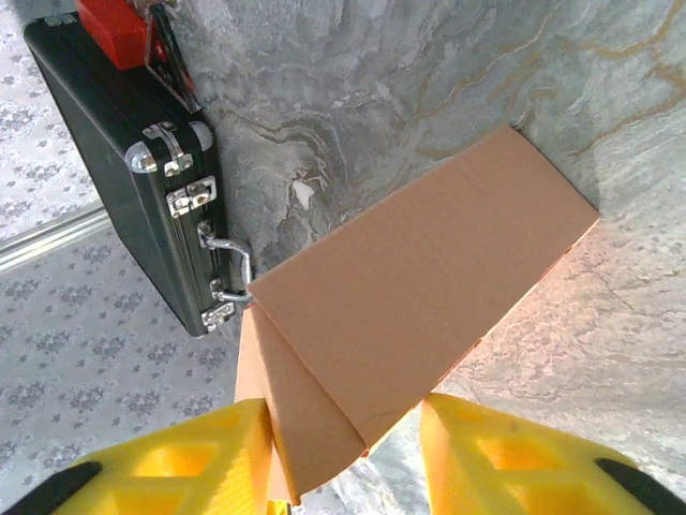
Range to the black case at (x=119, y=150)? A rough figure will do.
It's 29 cm away.
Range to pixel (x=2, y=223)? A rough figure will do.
It's 69 cm away.
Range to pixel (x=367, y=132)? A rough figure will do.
It's 19 cm away.
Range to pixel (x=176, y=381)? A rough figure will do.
It's 72 cm away.
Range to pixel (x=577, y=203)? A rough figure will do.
It's 12 cm away.
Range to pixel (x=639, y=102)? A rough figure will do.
It's 10 cm away.
